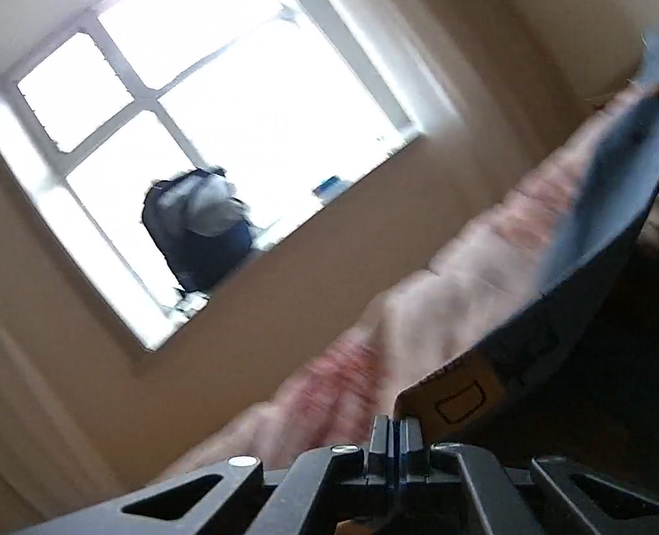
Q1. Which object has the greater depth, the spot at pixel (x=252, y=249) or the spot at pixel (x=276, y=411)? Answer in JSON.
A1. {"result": "spot at pixel (x=252, y=249)"}

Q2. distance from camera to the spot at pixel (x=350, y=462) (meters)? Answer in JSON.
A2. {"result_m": 0.09}

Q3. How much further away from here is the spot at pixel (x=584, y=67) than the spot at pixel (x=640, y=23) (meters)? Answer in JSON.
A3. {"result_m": 0.35}

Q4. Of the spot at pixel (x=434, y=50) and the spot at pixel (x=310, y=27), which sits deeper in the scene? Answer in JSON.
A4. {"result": "spot at pixel (x=310, y=27)"}

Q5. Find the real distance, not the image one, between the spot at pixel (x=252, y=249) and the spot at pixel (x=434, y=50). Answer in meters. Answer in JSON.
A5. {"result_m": 0.98}

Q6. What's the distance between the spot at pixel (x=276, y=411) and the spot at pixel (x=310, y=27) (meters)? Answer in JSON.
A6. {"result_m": 2.27}

